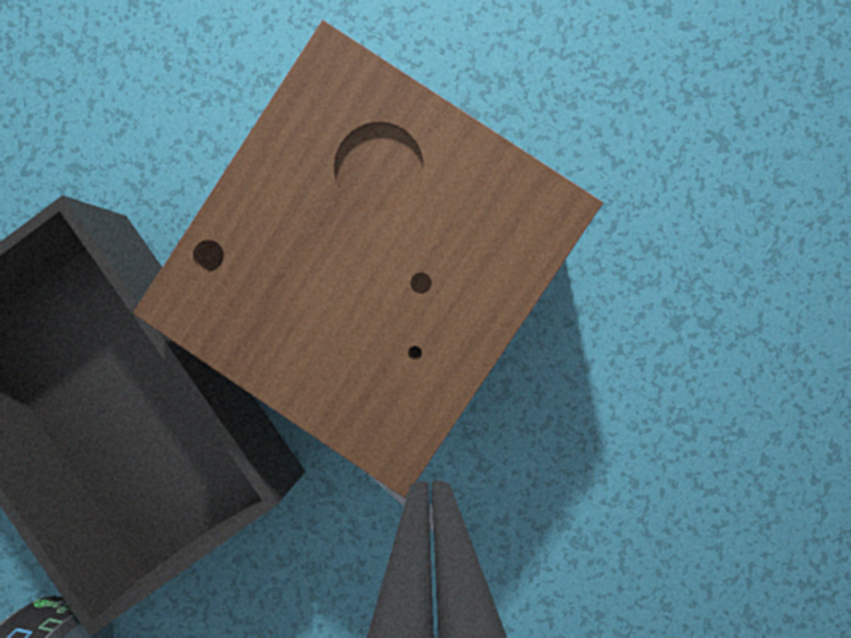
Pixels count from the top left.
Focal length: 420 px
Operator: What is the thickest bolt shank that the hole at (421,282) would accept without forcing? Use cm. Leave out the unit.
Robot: 1.0
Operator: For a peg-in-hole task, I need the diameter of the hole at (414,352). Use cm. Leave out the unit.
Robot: 0.7
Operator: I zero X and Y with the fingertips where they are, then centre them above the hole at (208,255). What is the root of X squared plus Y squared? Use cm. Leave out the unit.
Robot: 12.7
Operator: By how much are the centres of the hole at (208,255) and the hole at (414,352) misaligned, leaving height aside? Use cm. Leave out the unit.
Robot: 10.5
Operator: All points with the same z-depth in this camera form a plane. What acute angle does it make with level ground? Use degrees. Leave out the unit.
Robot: 2
